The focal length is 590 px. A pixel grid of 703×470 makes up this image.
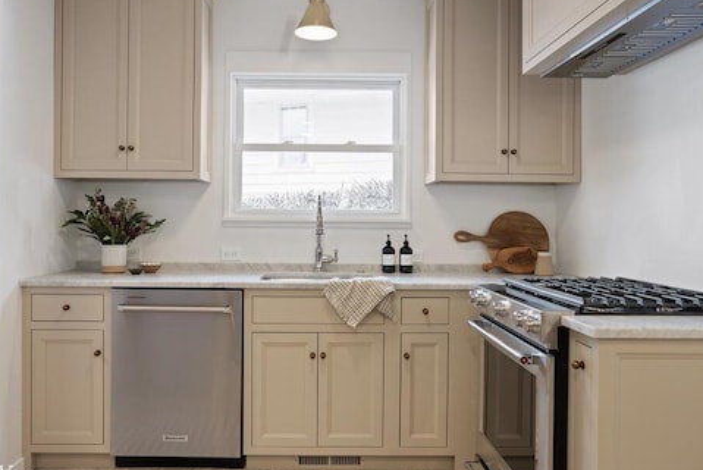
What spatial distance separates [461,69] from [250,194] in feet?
4.62

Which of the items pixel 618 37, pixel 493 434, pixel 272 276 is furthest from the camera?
pixel 272 276

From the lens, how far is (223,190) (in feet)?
11.3

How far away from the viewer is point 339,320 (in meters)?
2.88

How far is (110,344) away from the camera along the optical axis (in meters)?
2.81

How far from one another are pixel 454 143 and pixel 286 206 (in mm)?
1052

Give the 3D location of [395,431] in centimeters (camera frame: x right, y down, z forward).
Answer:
(21, 95, 292)

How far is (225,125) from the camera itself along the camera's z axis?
3.43 meters

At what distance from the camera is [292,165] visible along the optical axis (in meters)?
3.57

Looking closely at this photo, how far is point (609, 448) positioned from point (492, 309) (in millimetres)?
796

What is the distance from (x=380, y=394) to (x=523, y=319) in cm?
105

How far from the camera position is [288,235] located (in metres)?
3.49

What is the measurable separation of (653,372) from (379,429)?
1.47 meters

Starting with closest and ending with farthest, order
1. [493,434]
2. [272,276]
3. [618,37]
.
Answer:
[618,37], [493,434], [272,276]

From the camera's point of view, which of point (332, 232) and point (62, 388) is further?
point (332, 232)

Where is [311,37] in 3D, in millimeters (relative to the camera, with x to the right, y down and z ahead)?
(-208, -1030, 3063)

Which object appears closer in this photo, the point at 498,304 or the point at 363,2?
the point at 498,304

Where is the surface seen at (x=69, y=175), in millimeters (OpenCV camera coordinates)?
(-1514, -319, 3091)

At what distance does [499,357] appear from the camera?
8.21ft

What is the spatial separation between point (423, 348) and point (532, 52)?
145 centimetres

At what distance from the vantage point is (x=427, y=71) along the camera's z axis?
344 cm

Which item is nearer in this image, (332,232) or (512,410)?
(512,410)

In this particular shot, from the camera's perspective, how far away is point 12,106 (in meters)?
2.63
